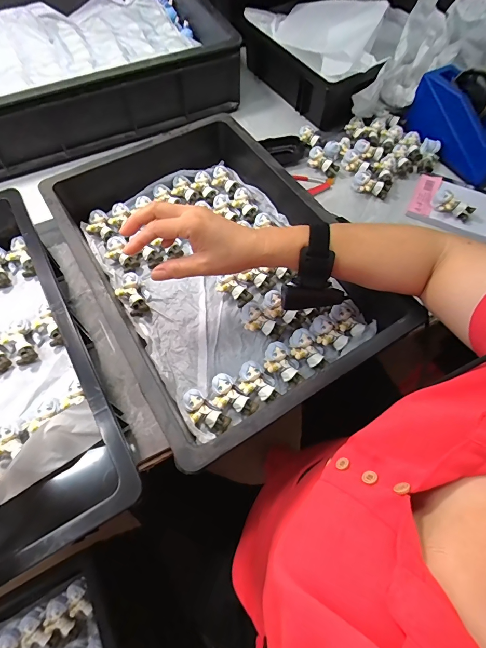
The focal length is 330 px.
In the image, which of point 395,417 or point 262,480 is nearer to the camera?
point 395,417

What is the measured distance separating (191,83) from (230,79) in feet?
0.243

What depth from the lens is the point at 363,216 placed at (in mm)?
577

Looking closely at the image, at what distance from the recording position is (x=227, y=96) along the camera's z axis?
0.645 m

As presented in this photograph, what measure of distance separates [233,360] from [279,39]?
680 millimetres

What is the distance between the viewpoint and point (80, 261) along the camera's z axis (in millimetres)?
416

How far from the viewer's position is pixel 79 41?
2.240ft

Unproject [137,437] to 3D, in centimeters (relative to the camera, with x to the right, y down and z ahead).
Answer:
(-12.7, 13.7, 40.3)

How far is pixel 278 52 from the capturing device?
610 millimetres

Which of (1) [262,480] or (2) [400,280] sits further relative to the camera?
(1) [262,480]

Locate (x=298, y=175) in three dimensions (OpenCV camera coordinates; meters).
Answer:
(0.099, -0.264, 0.594)

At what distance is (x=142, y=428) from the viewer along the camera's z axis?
407 millimetres

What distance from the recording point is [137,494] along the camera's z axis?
29.2 centimetres

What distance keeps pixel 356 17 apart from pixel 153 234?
615 mm

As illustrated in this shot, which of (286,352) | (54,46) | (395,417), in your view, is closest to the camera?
(395,417)

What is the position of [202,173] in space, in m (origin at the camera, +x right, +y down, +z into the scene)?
(-0.068, -0.255, 0.564)

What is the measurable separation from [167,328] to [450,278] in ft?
1.113

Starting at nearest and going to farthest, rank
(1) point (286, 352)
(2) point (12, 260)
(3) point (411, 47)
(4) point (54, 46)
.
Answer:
1. (1) point (286, 352)
2. (2) point (12, 260)
3. (3) point (411, 47)
4. (4) point (54, 46)

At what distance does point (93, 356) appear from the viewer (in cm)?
45.0

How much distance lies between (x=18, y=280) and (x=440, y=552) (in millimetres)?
578

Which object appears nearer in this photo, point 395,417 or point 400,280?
point 395,417

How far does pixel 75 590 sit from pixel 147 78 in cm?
83.0

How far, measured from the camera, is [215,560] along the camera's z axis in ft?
1.719
